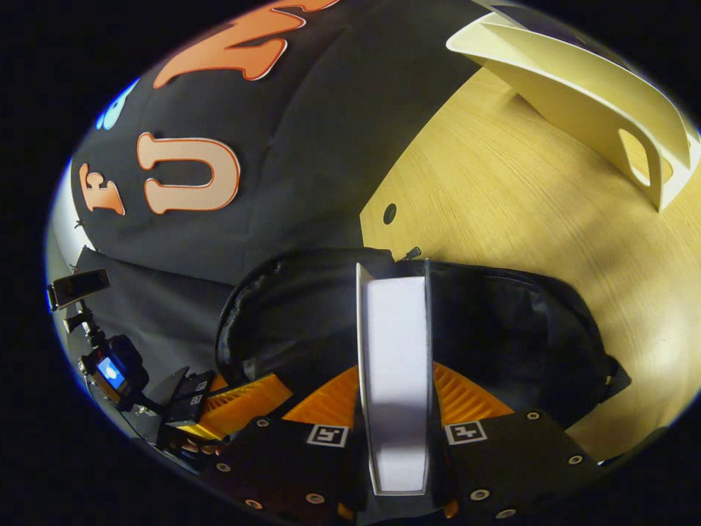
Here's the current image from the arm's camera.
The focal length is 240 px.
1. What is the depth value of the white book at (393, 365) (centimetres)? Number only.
10.2
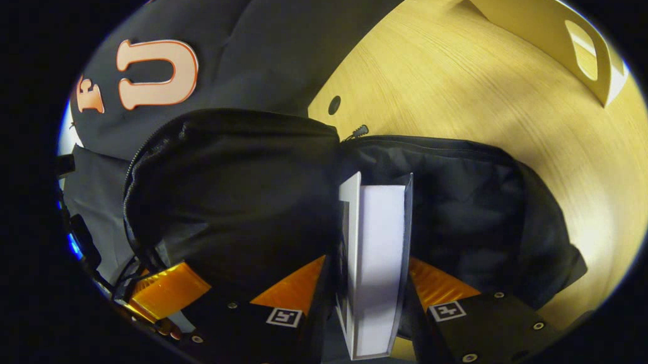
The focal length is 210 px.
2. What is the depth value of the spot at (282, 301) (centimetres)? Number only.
8.5
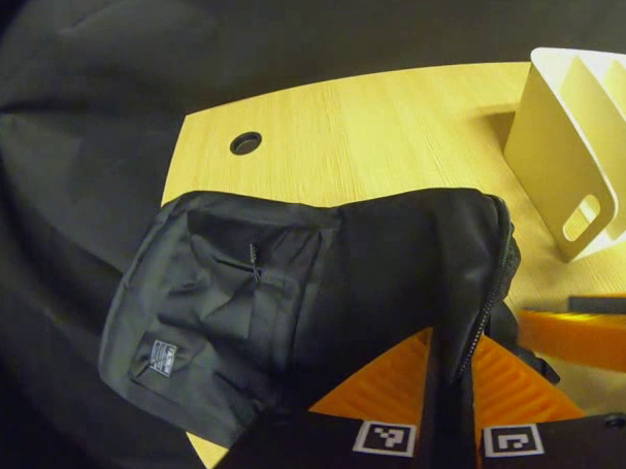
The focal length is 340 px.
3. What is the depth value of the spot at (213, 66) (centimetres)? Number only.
53.4
